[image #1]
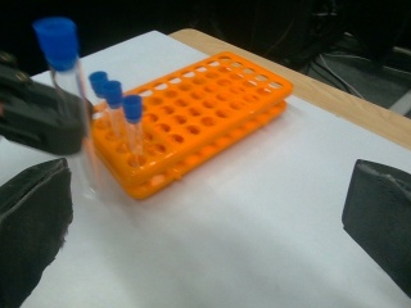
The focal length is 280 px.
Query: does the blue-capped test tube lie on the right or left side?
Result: left
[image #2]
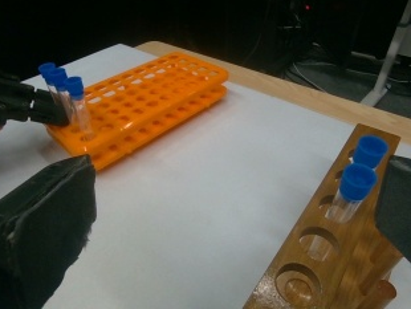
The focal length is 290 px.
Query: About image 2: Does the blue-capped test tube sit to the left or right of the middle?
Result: left
